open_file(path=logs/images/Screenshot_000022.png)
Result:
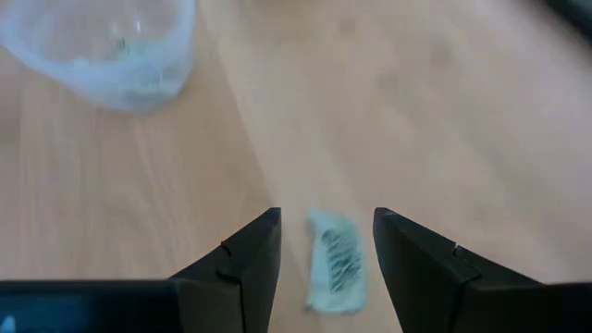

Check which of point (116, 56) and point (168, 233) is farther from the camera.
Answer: Point (116, 56)
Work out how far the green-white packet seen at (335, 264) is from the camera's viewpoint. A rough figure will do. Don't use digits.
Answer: Six inches
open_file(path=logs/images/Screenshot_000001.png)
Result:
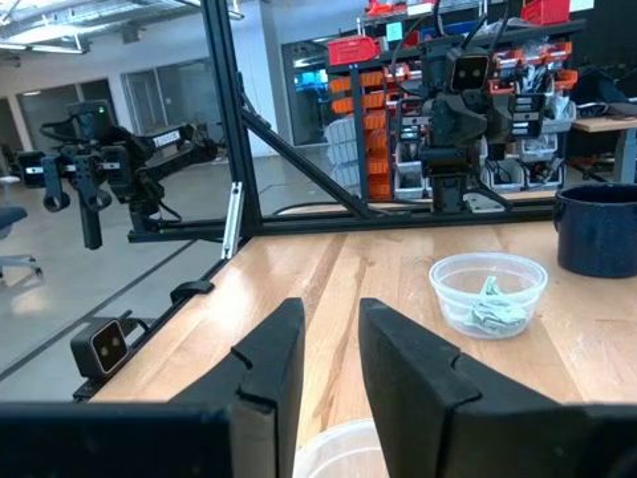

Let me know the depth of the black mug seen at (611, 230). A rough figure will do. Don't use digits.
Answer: Nineteen inches
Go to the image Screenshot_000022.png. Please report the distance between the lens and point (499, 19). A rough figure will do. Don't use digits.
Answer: Ten inches
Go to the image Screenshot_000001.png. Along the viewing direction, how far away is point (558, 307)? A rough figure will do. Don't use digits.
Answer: Eighteen inches
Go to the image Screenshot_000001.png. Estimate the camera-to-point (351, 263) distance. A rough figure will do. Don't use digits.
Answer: Twenty-five inches
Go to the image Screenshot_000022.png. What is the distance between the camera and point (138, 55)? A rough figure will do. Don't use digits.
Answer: Six inches
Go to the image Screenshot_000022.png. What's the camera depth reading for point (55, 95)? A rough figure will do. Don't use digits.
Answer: Eight inches
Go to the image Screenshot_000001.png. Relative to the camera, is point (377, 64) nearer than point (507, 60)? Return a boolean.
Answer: False
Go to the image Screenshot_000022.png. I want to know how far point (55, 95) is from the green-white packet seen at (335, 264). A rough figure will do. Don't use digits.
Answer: Nine inches
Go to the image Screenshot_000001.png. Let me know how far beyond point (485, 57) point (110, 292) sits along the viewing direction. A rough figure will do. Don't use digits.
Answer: Eighty-seven inches
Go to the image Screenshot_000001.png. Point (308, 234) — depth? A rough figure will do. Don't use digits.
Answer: Thirty-one inches
